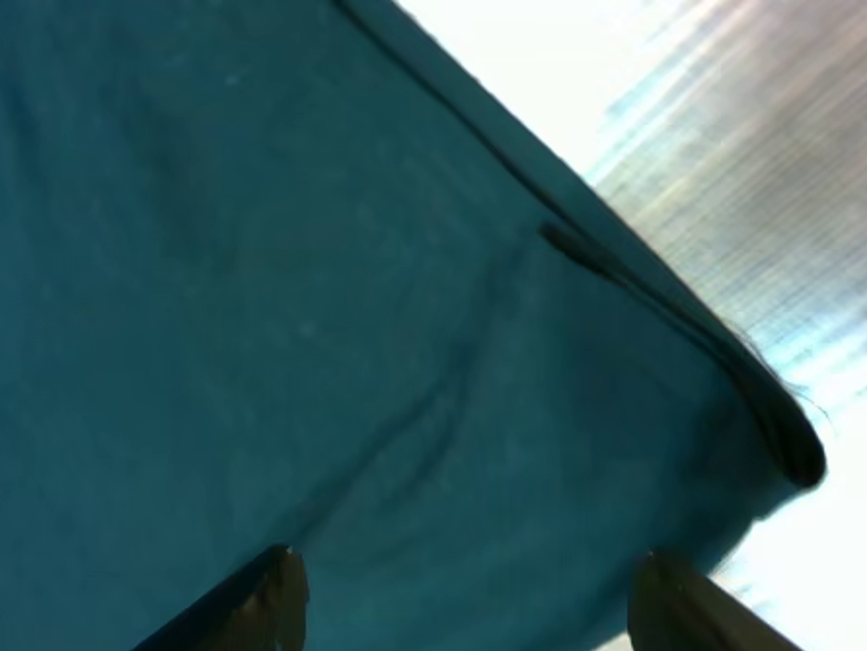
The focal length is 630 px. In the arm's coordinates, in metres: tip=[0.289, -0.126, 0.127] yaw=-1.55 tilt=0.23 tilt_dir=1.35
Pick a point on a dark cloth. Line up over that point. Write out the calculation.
Dark cloth: pixel (230, 332)
Spot straight below the gripper: (554, 308)
Error right in the image ~ -0.129 m
Error up in the image ~ -0.020 m
Image right, in the arm's axes = (cos(yaw), sin(yaw)) = (cos(-1.55), sin(-1.55)) = (0.021, -1.000)
Image up, in the arm's axes = (-sin(yaw), cos(yaw)) = (1.000, 0.021)
Move = error right * image right + error up * image up = -0.129 * (0.021, -1.000) + (-0.020) * (1.000, 0.021) = (-0.023, 0.129) m
Goal = tip + move = (0.289, -0.126) + (-0.023, 0.129) = (0.266, 0.003) m
Distance to move = sqrt((-0.023)**2 + 0.129**2) = 0.131 m
Lined up already (within 0.02 m)? 0.131 >= 0.02, so no
